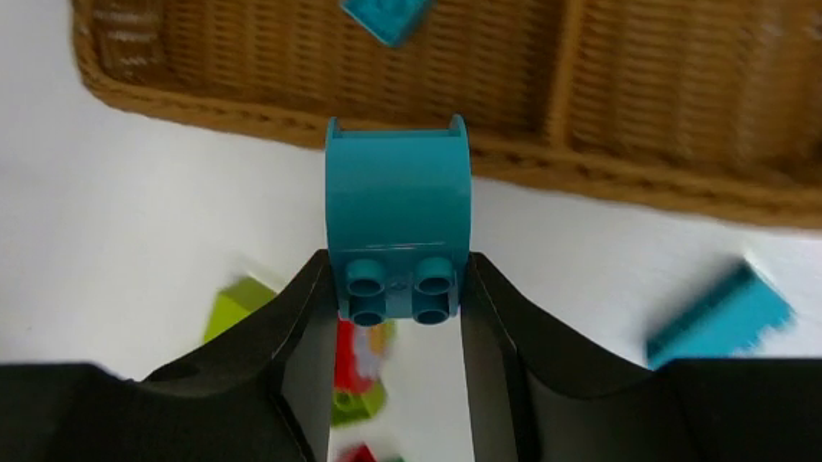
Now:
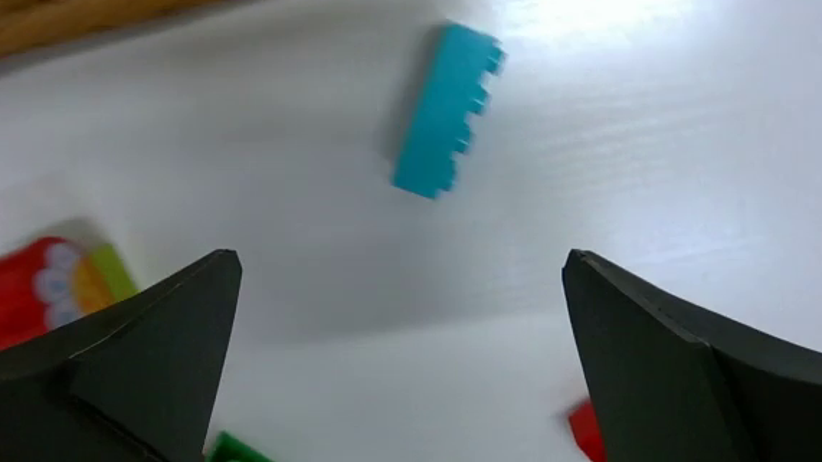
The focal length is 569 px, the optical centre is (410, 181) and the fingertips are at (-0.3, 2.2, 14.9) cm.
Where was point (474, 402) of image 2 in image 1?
out of view
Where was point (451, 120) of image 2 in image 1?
[719, 346]
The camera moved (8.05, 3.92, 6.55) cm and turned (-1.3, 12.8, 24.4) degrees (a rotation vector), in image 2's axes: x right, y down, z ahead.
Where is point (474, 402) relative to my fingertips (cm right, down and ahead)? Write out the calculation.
In image 1: out of view, so can't triangulate
Estimated depth ≈ 26.8 cm
Right of the camera = (x - centre x) * depth / focal length = (474 - 410) * 26.8 / 569 = 3.0 cm
Down from the camera = (y - centre y) * depth / focal length = (402 - 181) * 26.8 / 569 = 10.4 cm
From the fingertips = (right, down, depth) - fingertips = (3.0, 10.4, 26.8) - (-0.3, 2.2, 14.9) = (3.3, 8.2, 11.9) cm
Would closing now pinch that exact spot? no
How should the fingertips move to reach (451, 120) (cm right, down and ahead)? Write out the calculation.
In image 1: (719, 346)
Lens distortion: small
With the camera's turn undone = (719, 346) rotated by (1.3, -12.8, -24.4) degrees = (605, 214)
Disparity in x = 605 - 451 = 154 px
Pixels from centre = 605 - 410 = 195 px
Depth = (focal length * move right - pixels from centre * move ahead) / disparity = (569 * 8.05 - 195 * 6.55) / 154 = (4580.45 - 1277.25) / 154 = 3303.2 / 154 = 21.4 cm
Right of the camera = (x - centre x) * depth / focal length = (451 - 410) * 21.4 / 569 = 1.5 cm
Down from the camera = (y - centre y) * depth / focal length = (120 - 181) * 21.4 / 569 = -2.3 cm
From the fingertips = (right, down, depth) - fingertips = (1.5, -2.3, 21.4) - (-0.3, 2.2, 14.9) = (1.8, -4.5, 6.5) cm
Would closing now pinch that exact spot? no
